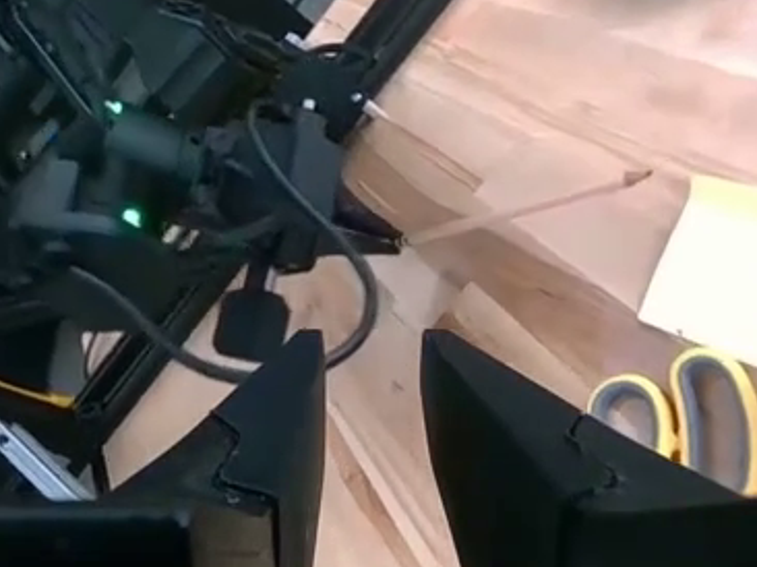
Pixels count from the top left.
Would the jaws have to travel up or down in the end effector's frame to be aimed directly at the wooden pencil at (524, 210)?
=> Down.
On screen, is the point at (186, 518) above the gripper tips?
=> No.
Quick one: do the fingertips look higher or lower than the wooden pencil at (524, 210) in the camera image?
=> Lower.
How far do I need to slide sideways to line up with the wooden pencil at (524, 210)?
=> 11.5 centimetres right.
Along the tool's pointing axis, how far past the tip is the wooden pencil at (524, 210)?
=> About 29.8 centimetres.
